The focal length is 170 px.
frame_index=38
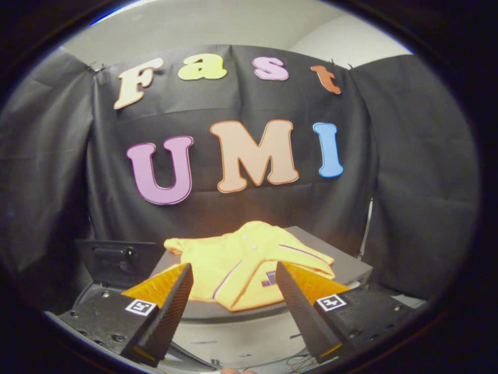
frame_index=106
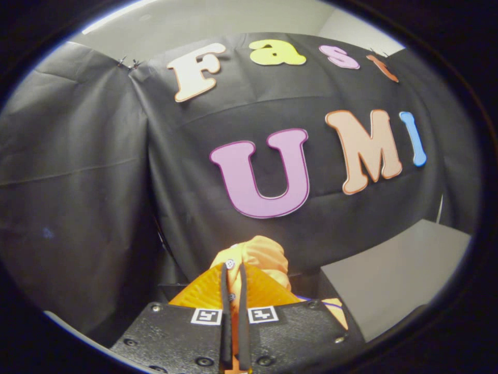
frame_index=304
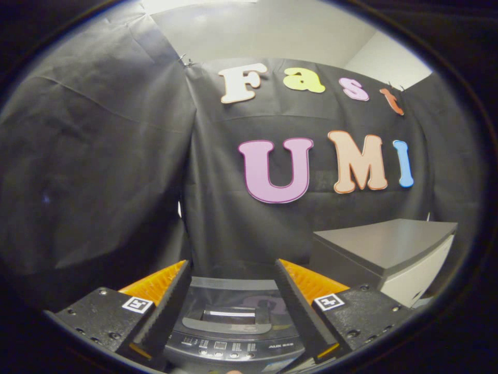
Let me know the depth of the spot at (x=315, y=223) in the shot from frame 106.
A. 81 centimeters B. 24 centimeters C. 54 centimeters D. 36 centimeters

C

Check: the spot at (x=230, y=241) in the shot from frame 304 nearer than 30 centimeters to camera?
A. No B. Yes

A

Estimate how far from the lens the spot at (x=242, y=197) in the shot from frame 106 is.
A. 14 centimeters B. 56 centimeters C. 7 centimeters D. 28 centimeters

B

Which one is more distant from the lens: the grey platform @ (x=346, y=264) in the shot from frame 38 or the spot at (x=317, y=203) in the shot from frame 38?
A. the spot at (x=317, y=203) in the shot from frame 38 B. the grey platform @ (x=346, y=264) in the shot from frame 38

A

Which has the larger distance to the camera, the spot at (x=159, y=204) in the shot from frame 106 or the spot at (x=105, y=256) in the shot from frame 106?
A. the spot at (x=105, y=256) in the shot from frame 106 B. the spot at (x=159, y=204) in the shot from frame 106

B

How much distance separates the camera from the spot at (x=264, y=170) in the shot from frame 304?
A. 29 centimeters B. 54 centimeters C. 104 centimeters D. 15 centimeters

B

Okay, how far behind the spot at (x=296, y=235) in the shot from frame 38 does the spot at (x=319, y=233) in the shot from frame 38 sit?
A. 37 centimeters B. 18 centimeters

A

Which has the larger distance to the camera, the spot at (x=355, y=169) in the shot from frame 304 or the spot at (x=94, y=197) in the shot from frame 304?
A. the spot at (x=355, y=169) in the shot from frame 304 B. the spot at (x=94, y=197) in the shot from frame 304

A

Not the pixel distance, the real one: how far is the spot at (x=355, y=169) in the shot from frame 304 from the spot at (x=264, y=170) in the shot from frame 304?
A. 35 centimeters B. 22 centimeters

A

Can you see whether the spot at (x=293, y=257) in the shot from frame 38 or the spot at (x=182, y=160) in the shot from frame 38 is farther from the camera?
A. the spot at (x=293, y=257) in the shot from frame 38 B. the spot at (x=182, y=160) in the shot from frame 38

B

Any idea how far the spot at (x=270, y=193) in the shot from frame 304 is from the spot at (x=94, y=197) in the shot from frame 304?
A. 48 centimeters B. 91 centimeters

A

